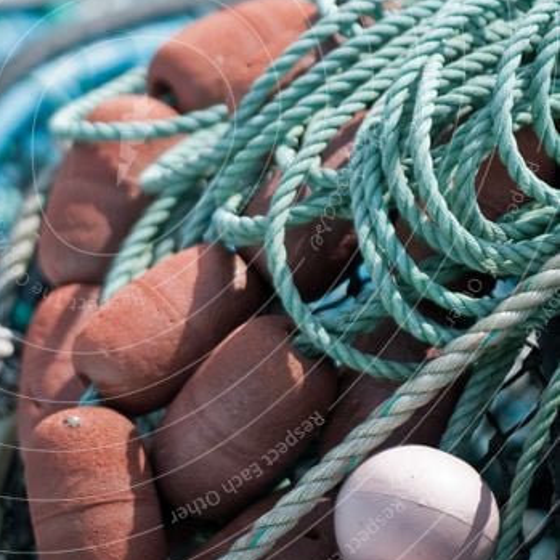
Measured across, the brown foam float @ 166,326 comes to 7 cm.
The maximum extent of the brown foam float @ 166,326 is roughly 12 cm.
